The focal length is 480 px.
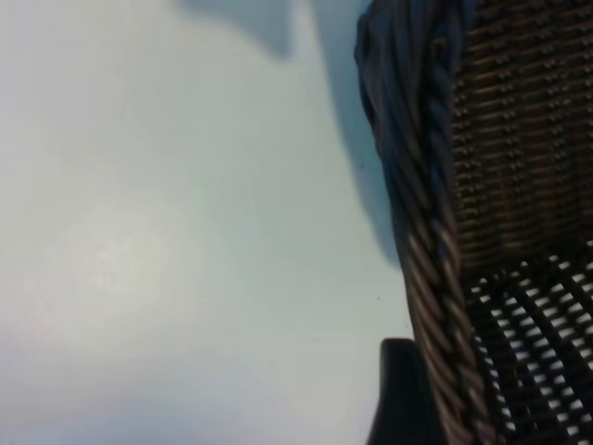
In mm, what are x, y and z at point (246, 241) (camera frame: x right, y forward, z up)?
(-26, 223, -15)

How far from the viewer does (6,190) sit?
0.192 m

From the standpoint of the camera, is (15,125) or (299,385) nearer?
(15,125)

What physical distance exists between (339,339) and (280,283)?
1.94 inches

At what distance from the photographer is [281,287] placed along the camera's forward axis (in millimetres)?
235

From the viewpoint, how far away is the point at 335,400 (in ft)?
0.886

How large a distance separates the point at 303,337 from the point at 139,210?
106 mm

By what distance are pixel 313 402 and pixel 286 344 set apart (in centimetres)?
4.4

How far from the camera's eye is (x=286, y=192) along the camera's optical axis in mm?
219

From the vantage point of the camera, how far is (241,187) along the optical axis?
213 mm

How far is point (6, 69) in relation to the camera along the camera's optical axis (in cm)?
17.7

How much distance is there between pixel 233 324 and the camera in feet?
0.779

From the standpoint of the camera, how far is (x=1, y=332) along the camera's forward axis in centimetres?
21.2

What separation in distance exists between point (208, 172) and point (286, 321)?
87 millimetres

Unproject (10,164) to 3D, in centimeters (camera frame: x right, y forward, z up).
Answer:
(-11.5, 19.0, 1.8)

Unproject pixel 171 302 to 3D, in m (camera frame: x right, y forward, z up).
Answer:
(-0.061, 0.226, -0.043)

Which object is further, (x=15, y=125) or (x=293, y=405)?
(x=293, y=405)

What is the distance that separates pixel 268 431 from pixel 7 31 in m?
0.228

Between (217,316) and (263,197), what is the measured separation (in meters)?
0.064

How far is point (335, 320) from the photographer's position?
0.250m
